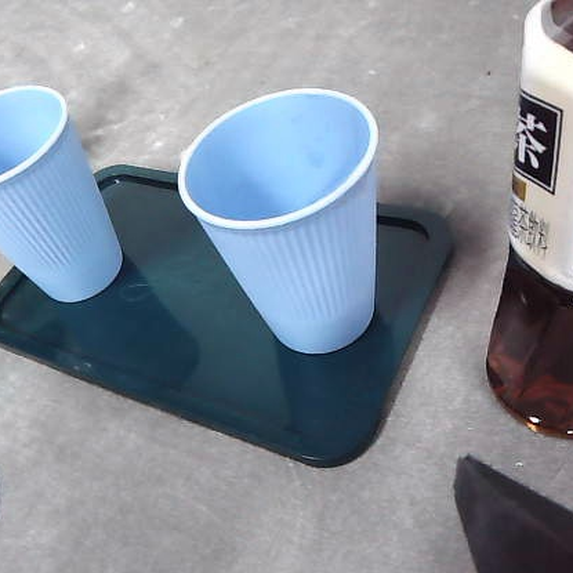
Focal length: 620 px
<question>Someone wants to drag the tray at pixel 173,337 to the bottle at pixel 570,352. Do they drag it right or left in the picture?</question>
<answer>Right</answer>
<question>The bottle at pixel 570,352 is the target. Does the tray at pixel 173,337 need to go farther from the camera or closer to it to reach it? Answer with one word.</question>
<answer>Closer</answer>
